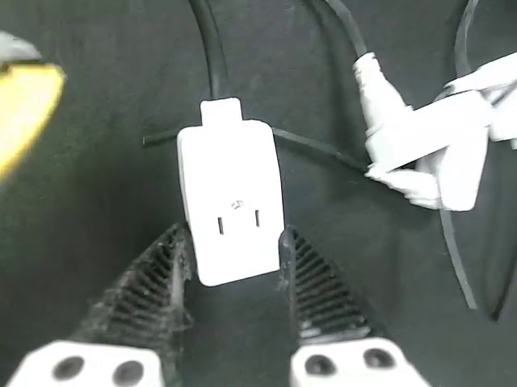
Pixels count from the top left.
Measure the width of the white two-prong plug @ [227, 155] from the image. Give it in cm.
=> About 3.4 centimeters.
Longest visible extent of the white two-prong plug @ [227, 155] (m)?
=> Around 0.063 meters, longest side.
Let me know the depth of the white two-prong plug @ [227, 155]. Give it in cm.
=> That's 12.2 centimeters.
